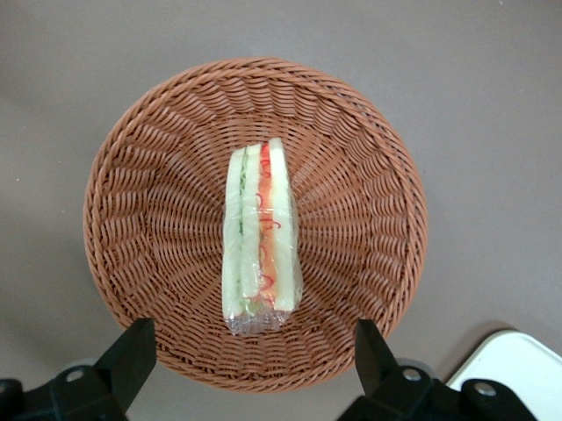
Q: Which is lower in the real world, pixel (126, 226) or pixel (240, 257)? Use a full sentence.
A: Of pixel (126, 226) and pixel (240, 257), pixel (126, 226) is lower.
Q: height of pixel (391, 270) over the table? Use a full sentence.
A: Measured up from the table, pixel (391, 270) is at 4.4 centimetres.
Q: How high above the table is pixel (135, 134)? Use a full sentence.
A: Relative to the table, the height of pixel (135, 134) is 4.9 centimetres.
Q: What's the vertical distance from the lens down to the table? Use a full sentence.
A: The lens's height over the table is 33.3 centimetres.
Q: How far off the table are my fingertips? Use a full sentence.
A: The tool tip's height over the table is 18.2 centimetres.
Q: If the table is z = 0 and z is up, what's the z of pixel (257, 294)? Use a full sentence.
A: Pixel (257, 294) is 12.5 centimetres above the table.
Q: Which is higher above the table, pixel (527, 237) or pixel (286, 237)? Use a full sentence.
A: The one that's higher is pixel (286, 237).
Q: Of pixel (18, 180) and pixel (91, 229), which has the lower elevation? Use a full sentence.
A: The one that's lower is pixel (18, 180).
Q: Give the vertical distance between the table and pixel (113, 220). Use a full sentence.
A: Measured up from the table, pixel (113, 220) is at 3.9 centimetres.
